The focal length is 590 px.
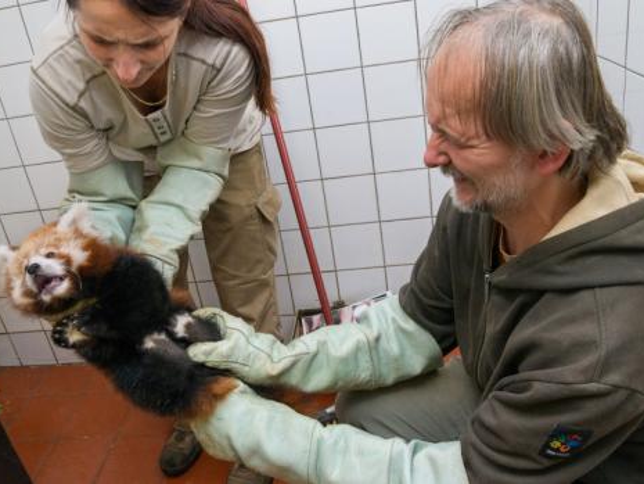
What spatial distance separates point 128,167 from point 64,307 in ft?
1.67

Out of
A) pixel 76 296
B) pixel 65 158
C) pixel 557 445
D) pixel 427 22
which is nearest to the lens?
pixel 557 445

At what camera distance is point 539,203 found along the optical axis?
2.98 feet

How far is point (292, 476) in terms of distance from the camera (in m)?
1.03

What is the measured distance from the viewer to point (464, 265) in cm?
110

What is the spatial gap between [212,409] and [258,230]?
78 cm

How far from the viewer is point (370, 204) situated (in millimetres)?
2103

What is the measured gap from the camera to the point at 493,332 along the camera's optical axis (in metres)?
0.97

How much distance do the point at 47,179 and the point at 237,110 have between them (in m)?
0.99

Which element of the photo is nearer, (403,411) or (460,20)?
(460,20)

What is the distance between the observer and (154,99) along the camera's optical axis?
4.56 ft

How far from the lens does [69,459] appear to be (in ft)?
6.29

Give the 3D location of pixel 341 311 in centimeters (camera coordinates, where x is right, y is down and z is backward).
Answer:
(7, 26, -221)

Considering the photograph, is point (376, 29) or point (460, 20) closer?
point (460, 20)

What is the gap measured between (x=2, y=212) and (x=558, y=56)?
2.03 meters

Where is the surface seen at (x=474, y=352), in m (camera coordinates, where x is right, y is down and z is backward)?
(0.28, 0.20, -1.12)

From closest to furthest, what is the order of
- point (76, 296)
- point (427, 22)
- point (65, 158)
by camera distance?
point (76, 296) → point (65, 158) → point (427, 22)

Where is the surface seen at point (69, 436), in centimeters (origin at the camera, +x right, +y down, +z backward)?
(-88, 68, -202)

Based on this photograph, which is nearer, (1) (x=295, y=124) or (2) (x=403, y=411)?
(2) (x=403, y=411)

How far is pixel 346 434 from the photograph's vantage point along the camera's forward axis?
3.34ft

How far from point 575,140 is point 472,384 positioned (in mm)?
598

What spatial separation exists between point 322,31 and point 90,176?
0.86 meters

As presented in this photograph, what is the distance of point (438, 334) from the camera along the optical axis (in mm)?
1240
